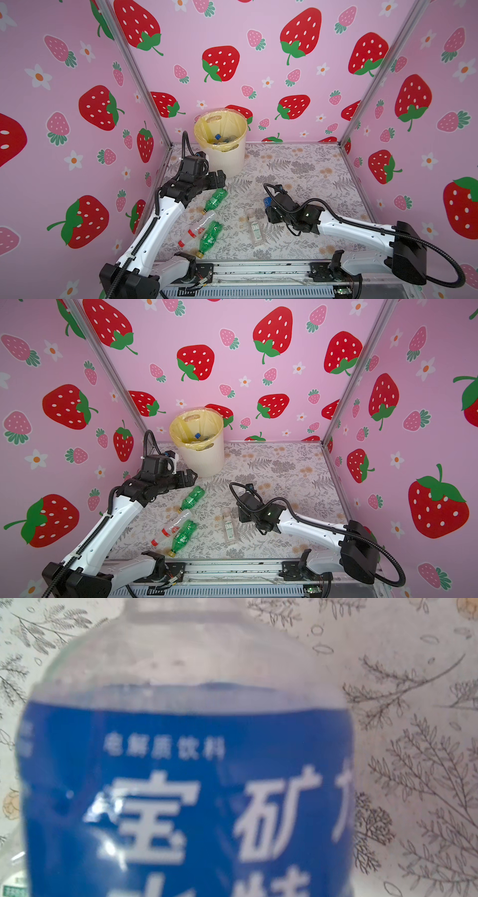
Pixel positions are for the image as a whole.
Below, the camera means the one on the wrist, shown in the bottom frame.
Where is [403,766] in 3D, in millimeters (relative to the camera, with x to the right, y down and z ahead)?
(85, 7, 202)

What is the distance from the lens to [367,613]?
20.3 cm

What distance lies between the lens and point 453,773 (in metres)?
0.200

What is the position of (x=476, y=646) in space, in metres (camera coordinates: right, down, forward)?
(0.125, -0.052, 0.198)

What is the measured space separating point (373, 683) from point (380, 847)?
3.16 inches

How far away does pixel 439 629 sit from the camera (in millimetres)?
200

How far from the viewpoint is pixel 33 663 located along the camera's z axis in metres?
0.223

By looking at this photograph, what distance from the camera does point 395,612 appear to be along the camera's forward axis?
0.202 meters

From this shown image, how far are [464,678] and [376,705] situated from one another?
4.6 cm

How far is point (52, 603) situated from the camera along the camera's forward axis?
222 mm

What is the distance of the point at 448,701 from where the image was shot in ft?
0.655

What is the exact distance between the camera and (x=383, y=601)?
202 millimetres

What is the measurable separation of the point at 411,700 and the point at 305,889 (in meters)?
0.176

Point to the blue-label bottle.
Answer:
(190,808)

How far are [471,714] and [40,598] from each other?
273 mm
